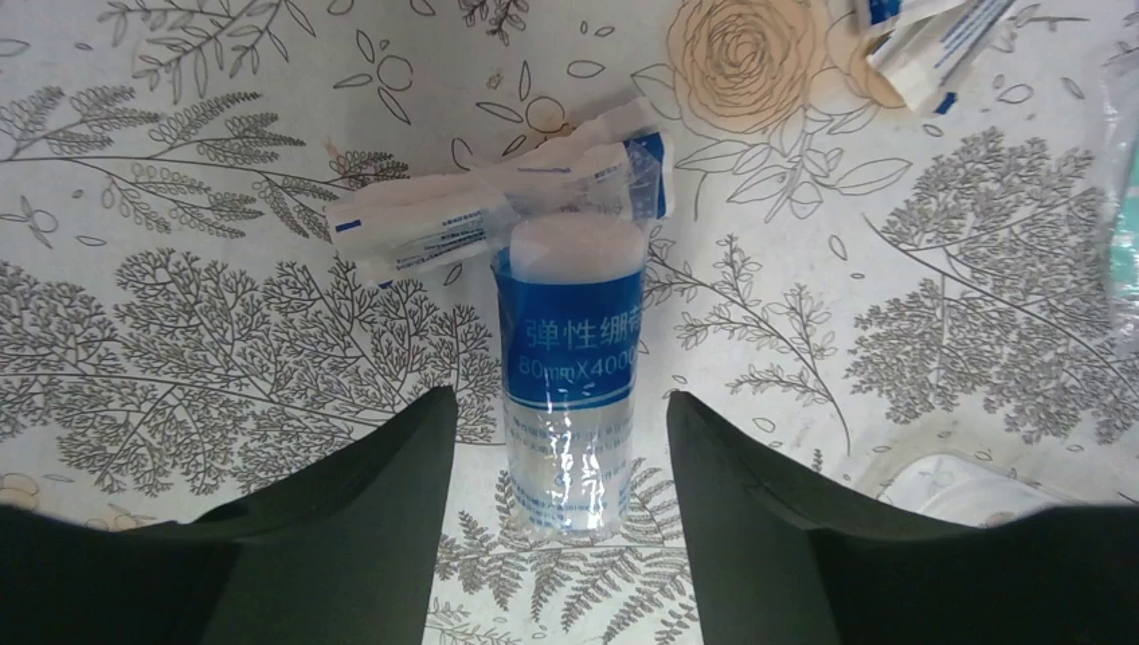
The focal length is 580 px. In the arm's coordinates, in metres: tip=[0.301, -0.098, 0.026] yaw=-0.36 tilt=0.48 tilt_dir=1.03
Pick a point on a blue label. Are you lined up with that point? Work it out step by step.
Blue label: pixel (571, 323)
Going straight down, the gripper lands at: (564, 401)
Error right in the picture ~ 0.001 m
Error up in the picture ~ 0.027 m
Picture right, in the arm's axes = (cos(yaw), sin(yaw)) = (cos(-0.36), sin(-0.36)) = (0.936, -0.352)
Picture up, in the arm's axes = (-sin(yaw), cos(yaw)) = (0.352, 0.936)
Move = error right * picture right + error up * picture up = 0.001 * (0.936, -0.352) + 0.027 * (0.352, 0.936) = (0.010, 0.025) m
Target = tip + move = (0.301, -0.098) + (0.010, 0.025) = (0.311, -0.073) m
Length of the move = sqrt(0.010**2 + 0.025**2) = 0.027 m
Lined up (within 0.02 m)? 0.027 >= 0.02, so no
